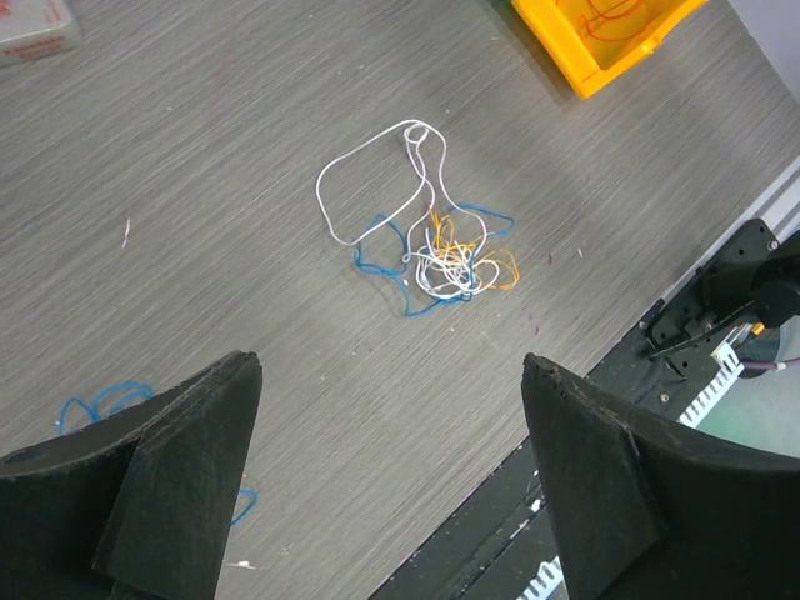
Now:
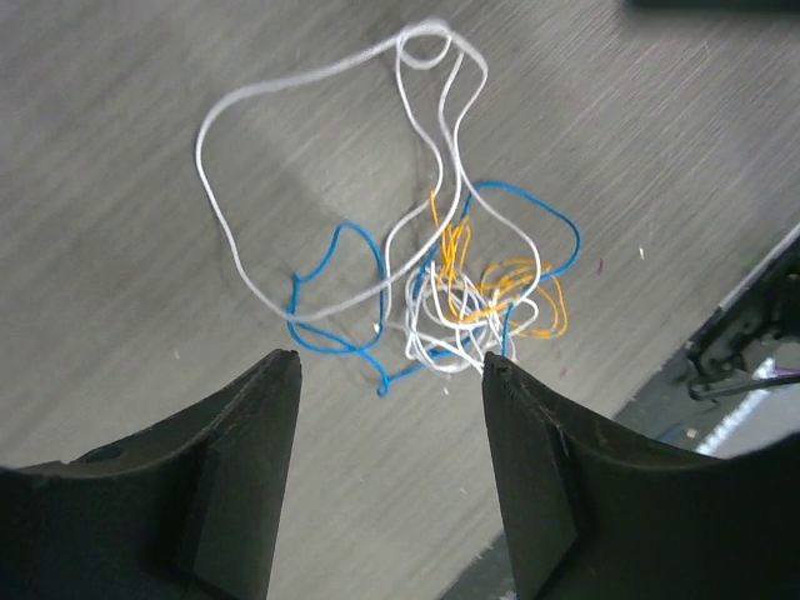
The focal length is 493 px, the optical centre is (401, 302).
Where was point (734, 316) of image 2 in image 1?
[675, 304]
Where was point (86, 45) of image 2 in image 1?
[278, 145]
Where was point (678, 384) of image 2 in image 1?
[641, 356]
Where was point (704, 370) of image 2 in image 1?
[658, 343]
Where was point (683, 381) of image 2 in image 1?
[645, 354]
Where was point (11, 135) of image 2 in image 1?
[246, 178]
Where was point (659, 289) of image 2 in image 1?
[602, 279]
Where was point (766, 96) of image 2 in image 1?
[650, 161]
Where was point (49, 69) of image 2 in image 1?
[263, 154]
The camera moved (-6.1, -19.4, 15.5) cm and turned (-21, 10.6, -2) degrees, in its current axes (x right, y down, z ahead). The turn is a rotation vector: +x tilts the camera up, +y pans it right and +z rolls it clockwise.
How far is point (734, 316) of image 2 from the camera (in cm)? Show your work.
Same point in image 1: (675, 304)
Lens distortion: small
Corrected for the turn = (675, 304) rotated by (21, -10.6, 2) degrees = (581, 131)
Disparity in y = 131 - 316 = -185 px
Pixels from centre = 131 - 302 = -171 px
Depth = (focal length * move down - pixels from centre * move ahead) / disparity = (493 * (-19.4) - (-171) * 15.5) / (-185) = (-9564.2 - (-2650.5)) / (-185) = -6913.7 / (-185) = 37.4 cm
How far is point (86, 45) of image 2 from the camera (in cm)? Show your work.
Same point in image 1: (278, 145)
Lens distortion: small
Corrected for the turn = (278, 145) rotated by (21, -10.6, 2) degrees = (143, -125)
Disparity in y = -125 - 45 = -170 px
Pixels from centre = -125 - 302 = -427 px
Depth = (focal length * move down - pixels from centre * move ahead) / disparity = (493 * (-19.4) - (-427) * 15.5) / (-170) = (-9564.2 - (-6618.5)) / (-170) = -2945.7 / (-170) = 17.3 cm
